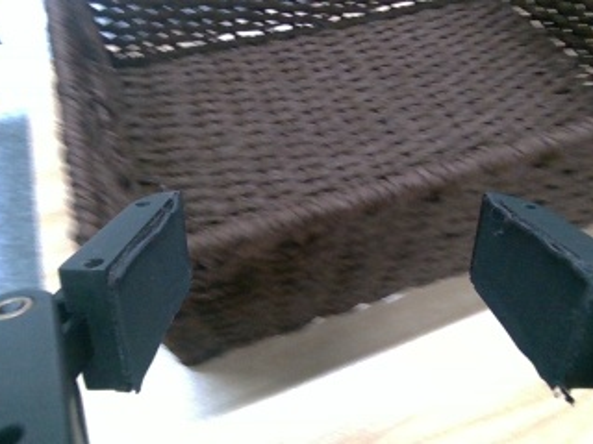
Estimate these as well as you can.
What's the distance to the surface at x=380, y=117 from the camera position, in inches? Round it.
12 inches, roughly.
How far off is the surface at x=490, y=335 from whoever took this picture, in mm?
Close to 227 millimeters.
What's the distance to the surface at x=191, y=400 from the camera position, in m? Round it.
Approximately 0.21 meters.
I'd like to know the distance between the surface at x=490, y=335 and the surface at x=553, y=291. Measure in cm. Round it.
approx 17 centimeters
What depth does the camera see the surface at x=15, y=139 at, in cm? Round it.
116 centimeters from the camera.
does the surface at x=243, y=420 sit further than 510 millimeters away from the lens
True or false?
False.
